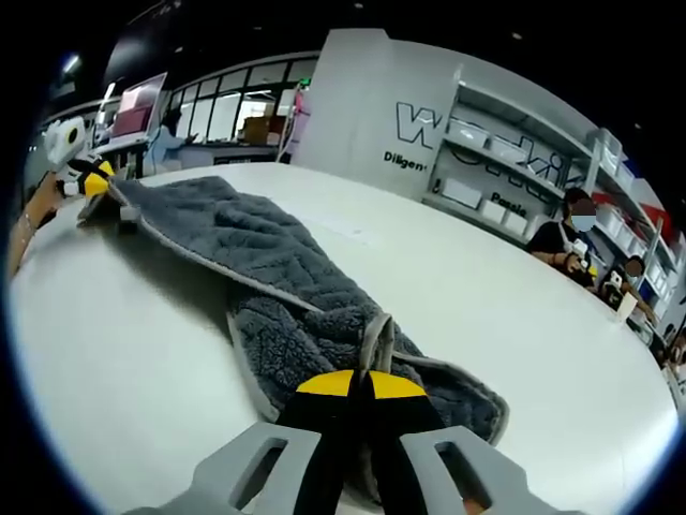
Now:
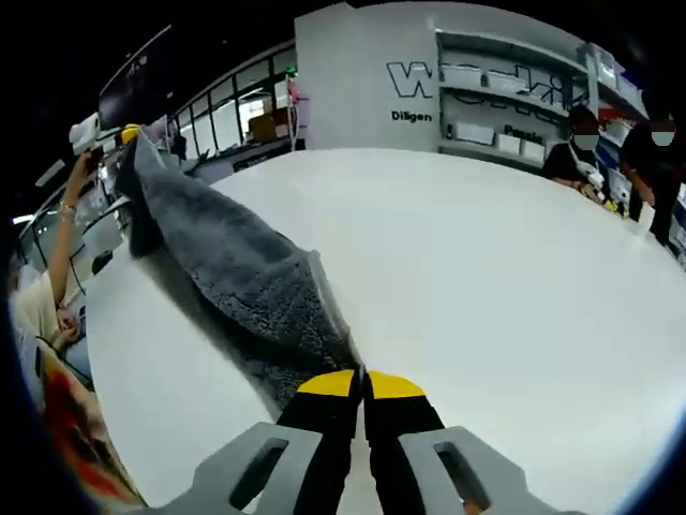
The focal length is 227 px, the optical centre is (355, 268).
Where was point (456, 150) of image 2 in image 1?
[438, 206]
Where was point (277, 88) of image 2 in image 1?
[284, 94]
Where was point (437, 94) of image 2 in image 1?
[438, 146]
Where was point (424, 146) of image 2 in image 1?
[409, 194]
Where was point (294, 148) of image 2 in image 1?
[278, 160]
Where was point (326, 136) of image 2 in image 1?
[313, 158]
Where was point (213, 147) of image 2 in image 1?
[203, 133]
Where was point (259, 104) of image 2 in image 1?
[262, 106]
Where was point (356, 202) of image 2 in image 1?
[337, 248]
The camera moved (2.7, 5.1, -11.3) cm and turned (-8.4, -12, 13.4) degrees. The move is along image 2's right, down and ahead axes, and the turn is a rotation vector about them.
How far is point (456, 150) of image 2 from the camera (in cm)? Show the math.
Match in image 1: (438, 206)
Lens distortion: too large to triangulate
Estimated depth ≈ 204.3 cm
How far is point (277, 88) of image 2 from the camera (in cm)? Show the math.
Match in image 1: (284, 94)
Lens distortion: too large to triangulate
Estimated depth ≈ 279.9 cm
